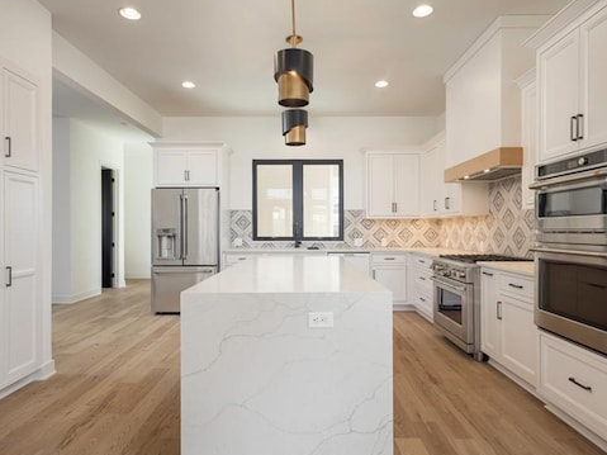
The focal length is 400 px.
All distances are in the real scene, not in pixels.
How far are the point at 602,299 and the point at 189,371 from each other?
202cm

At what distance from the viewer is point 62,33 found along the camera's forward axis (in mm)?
3728

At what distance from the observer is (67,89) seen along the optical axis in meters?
4.86

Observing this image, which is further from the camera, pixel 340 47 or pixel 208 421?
pixel 340 47

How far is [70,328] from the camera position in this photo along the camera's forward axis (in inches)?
186

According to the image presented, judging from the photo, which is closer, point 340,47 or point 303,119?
point 303,119

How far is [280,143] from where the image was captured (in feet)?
20.3

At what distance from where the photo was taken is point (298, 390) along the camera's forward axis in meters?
1.75

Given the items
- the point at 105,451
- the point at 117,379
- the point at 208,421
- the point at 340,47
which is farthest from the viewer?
the point at 340,47

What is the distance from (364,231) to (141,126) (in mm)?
3536

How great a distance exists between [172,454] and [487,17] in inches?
153

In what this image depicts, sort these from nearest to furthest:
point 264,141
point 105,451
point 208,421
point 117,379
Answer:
point 208,421 → point 105,451 → point 117,379 → point 264,141

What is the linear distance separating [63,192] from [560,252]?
6.65m

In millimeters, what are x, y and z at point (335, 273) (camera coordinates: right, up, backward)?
(194, -273, -2346)

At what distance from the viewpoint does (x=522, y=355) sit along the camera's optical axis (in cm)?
275

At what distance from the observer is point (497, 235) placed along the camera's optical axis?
167 inches

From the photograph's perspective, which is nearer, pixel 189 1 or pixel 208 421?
pixel 208 421

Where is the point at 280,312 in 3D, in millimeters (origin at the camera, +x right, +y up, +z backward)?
(-98, -378, -1756)

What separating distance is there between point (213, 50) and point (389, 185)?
9.99 ft

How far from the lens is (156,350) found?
3.86 m

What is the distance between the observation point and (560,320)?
2.20 metres

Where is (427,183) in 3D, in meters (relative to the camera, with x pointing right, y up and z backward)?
(1.78, 0.63, -5.55)

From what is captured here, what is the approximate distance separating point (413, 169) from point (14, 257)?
4773mm
